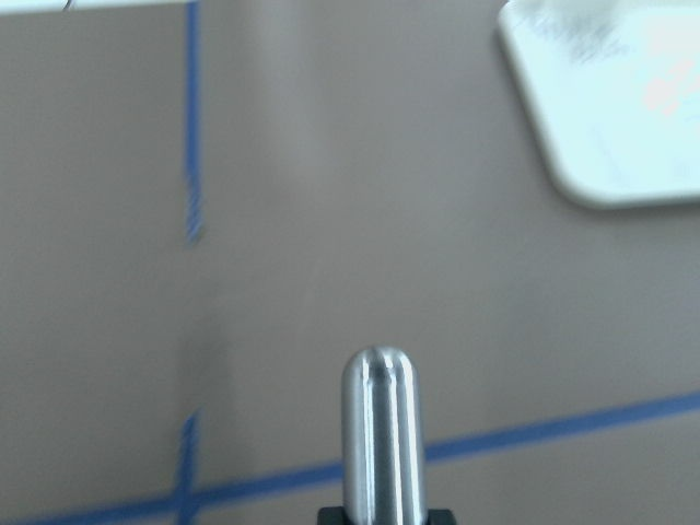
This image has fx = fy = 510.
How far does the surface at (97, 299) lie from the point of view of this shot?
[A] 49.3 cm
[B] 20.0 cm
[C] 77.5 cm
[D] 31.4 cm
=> D
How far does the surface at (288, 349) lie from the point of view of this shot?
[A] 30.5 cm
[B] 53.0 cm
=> A
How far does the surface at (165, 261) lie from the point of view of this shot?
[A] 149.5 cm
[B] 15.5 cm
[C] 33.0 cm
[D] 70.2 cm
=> C
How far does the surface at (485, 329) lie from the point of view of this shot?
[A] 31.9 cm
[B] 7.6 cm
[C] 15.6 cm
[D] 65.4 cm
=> A
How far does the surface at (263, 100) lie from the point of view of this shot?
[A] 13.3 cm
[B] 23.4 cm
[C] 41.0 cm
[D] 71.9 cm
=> C
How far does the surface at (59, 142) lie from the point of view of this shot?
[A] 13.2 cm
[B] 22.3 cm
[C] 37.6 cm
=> C
